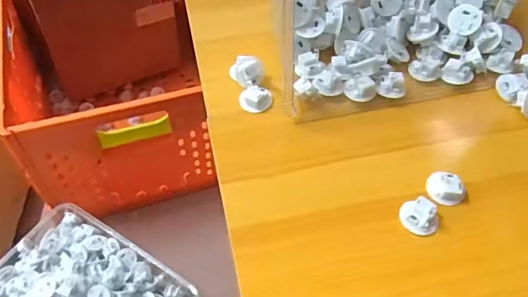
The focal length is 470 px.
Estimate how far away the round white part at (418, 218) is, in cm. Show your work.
Endpoints: (398, 215), (438, 215)
True span ≈ 3.4 cm
Apparent span = 438 - 398 = 40 px
Distance from the camera = focal length × true span / apparent span = 470 × 3.4 / 40 = 40.0 cm
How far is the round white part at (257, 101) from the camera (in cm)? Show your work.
Endpoints: (238, 99), (273, 99)
True span ≈ 3.5 cm
Apparent span = 273 - 238 = 35 px
Distance from the camera = focal length × true span / apparent span = 470 × 3.5 / 35 = 47.0 cm
